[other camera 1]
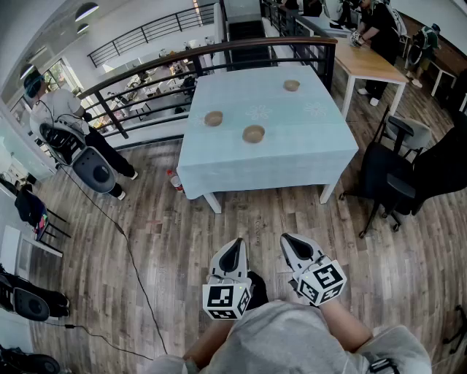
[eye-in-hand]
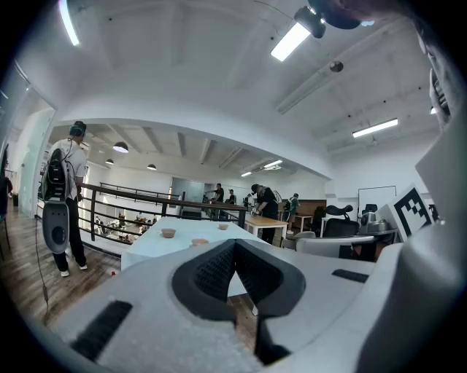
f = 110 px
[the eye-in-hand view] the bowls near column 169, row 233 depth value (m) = 0.71
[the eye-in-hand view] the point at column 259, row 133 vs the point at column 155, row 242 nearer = point at column 155, row 242
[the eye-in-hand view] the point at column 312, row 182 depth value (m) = 4.10
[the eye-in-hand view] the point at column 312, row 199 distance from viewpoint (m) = 3.96
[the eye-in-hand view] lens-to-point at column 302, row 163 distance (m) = 2.45
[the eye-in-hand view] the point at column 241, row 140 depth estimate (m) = 1.85
